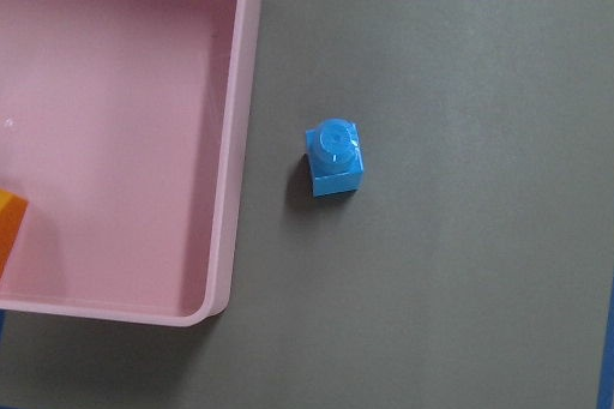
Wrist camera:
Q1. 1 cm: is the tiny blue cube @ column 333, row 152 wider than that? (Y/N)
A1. Y

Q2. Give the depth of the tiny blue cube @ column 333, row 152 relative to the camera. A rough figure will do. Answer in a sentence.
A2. The tiny blue cube @ column 333, row 152 appears at a camera distance of 0.31 m.

